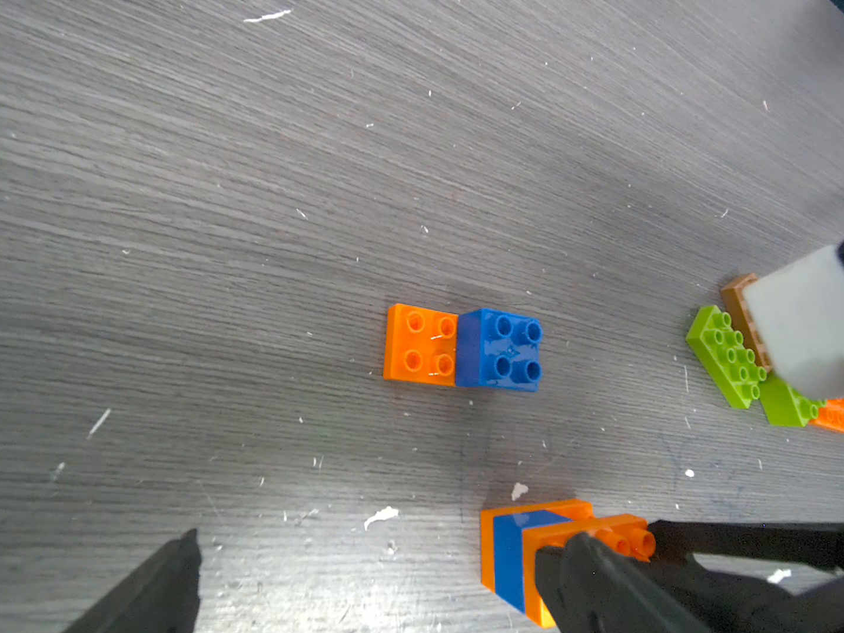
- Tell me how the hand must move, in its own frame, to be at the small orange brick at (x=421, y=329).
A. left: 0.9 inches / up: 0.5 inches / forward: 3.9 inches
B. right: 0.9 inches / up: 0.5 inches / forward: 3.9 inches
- B
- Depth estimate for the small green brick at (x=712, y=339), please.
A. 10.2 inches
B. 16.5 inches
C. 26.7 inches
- A
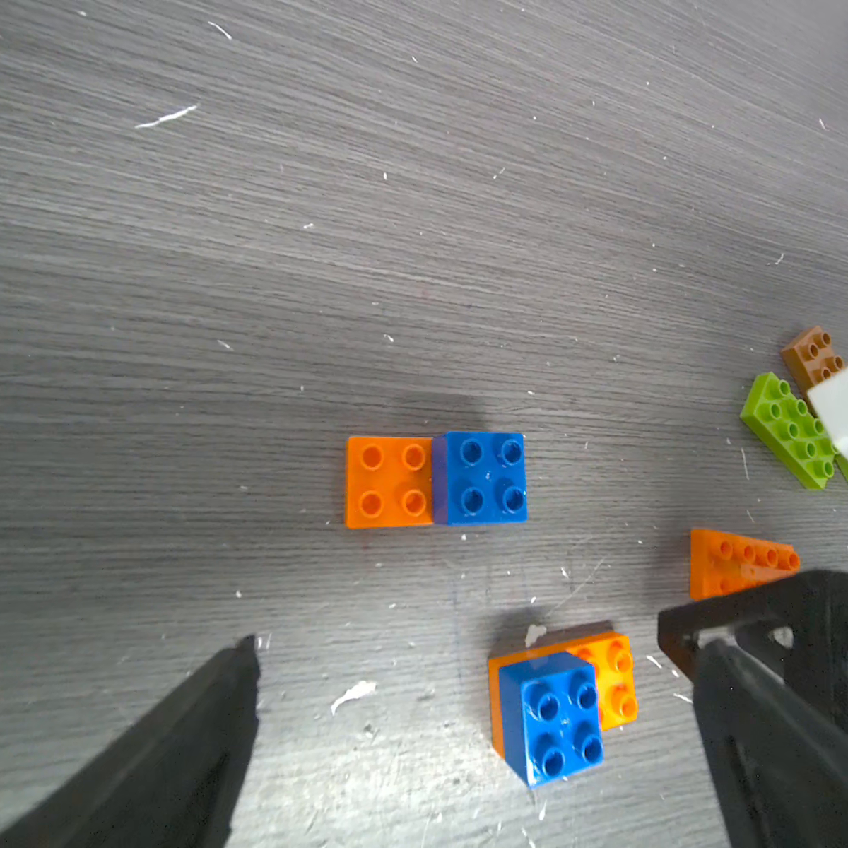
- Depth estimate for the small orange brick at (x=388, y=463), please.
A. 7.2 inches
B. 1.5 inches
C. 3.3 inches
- A
